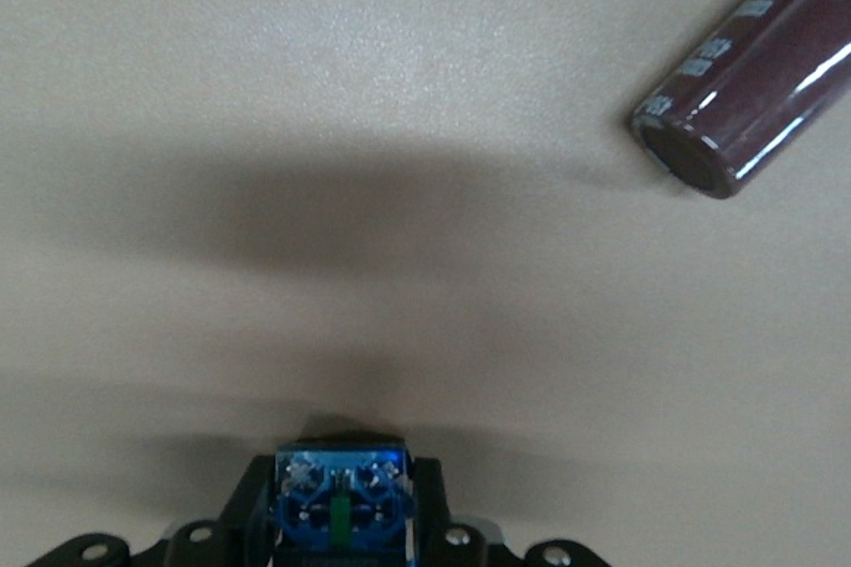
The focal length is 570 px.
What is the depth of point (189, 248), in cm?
15.3
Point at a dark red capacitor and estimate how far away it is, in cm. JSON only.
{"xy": [749, 94], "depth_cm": 11.8}
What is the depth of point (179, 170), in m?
0.148
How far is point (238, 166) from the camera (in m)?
0.148
